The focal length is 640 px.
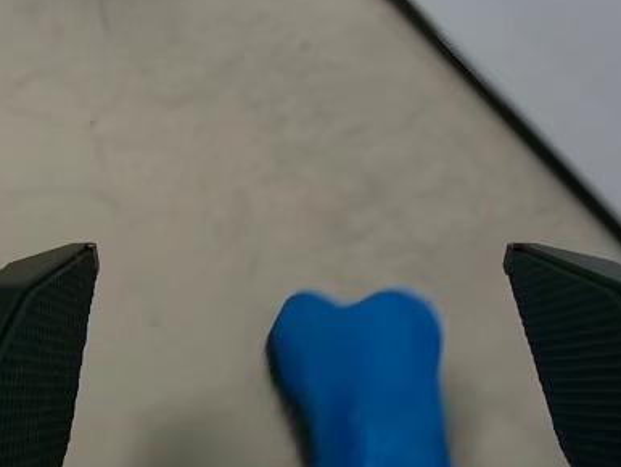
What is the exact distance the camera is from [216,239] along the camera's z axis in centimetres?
16.6

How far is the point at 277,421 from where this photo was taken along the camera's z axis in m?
0.143

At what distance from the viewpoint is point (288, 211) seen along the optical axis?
0.584 ft

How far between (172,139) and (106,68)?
35 millimetres

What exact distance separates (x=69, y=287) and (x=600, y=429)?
0.071 metres

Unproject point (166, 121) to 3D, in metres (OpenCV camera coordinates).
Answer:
(-0.043, -0.033, 0.185)

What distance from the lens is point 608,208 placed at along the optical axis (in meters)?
0.198

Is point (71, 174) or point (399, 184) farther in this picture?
point (399, 184)

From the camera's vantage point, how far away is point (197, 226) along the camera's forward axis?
0.546ft

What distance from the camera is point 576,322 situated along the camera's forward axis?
0.290 ft

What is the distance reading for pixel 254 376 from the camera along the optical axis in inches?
5.79

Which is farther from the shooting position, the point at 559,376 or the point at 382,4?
the point at 382,4

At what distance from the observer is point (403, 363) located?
0.133m

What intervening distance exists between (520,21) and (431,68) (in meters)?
0.034

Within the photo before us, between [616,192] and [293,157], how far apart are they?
9.5 cm

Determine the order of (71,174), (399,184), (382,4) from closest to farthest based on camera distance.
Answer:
1. (71,174)
2. (399,184)
3. (382,4)

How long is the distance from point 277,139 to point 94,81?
0.193 feet

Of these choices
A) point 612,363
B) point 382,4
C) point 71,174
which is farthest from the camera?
point 382,4

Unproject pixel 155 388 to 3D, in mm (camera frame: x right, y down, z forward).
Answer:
(-34, 34, 138)

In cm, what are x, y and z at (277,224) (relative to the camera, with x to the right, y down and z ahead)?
(-0.9, -0.3, 17.4)

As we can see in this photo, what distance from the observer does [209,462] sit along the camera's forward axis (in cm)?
13.3

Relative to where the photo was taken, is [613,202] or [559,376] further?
[613,202]

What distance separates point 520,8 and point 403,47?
4.3 cm
